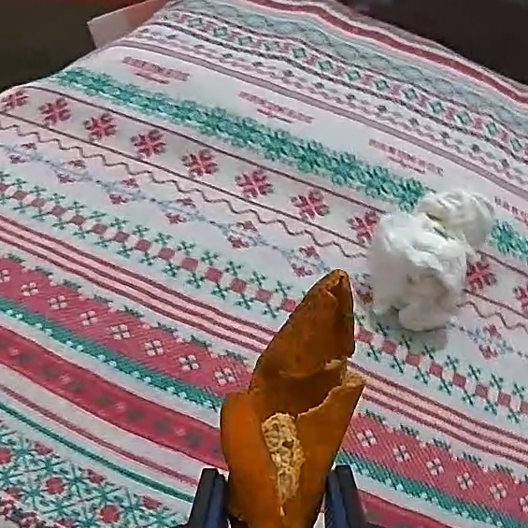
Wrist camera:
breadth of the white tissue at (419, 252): 4.1 centimetres
